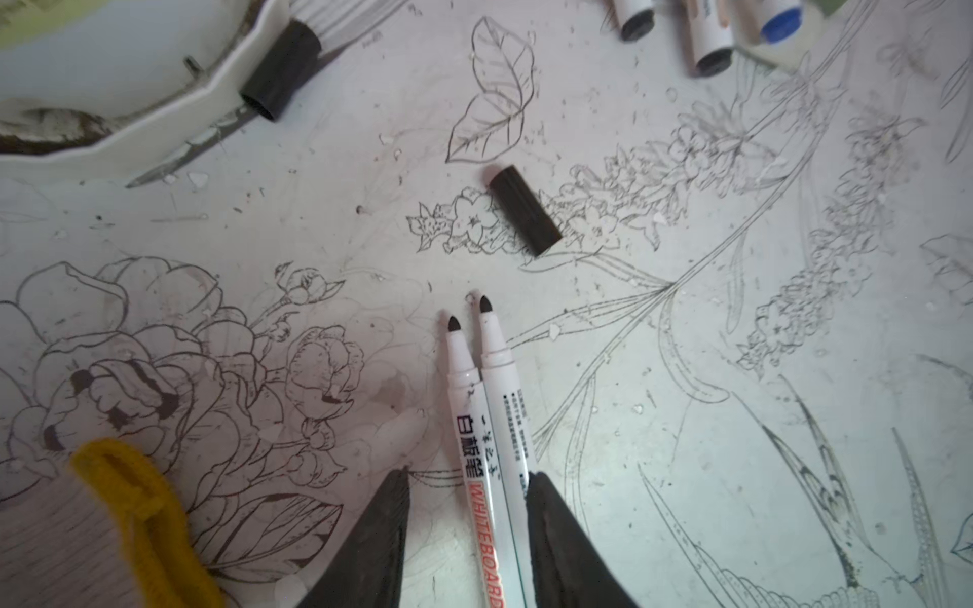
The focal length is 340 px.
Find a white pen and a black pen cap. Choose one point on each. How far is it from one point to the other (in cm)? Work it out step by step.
White pen: pixel (504, 590), depth ≈ 11.6 cm
Black pen cap: pixel (532, 222), depth ≈ 13.4 cm
Difference in the image plane ≈ 12.1 cm
Depth difference = 13.4 - 11.6 = 1.8 cm
Distance = √(difference in the image plane² + depth difference²) = √(12.1² + 1.8²) = 12.2 cm
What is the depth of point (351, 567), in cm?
6.2
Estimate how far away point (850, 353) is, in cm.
15.9
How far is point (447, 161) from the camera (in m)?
0.143
